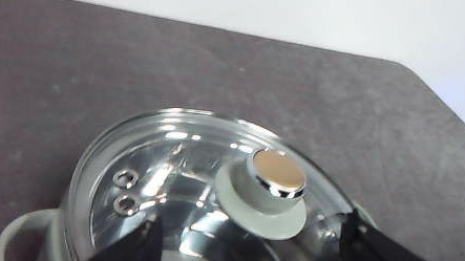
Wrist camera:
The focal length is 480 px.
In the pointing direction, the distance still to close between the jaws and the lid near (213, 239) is 28 centimetres.
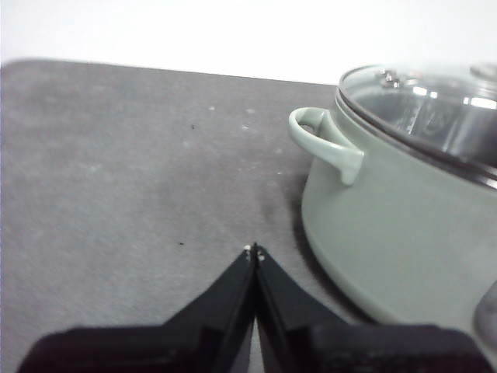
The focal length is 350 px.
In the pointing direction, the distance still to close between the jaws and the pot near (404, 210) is 8 centimetres.
